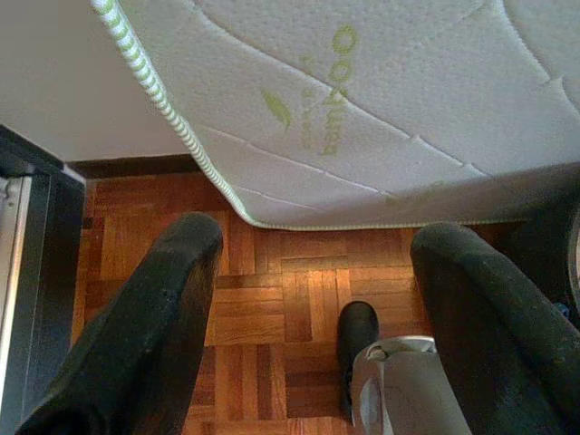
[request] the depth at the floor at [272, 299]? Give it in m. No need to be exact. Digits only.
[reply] 0.66
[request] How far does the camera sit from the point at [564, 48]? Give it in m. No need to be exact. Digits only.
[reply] 0.21
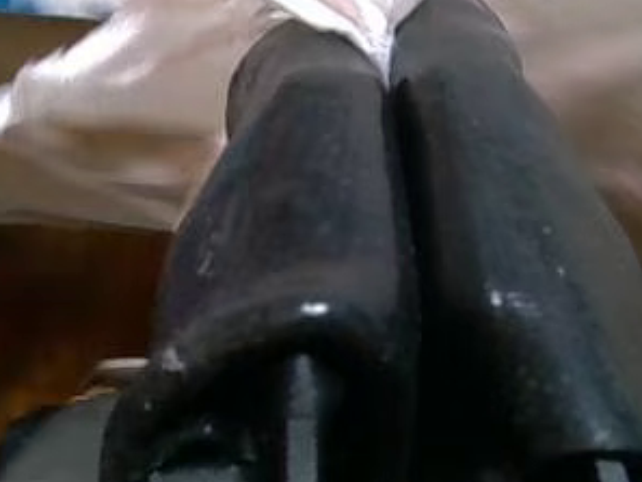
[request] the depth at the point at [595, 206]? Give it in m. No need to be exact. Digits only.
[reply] 0.07
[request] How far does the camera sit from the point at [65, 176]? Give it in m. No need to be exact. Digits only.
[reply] 0.28
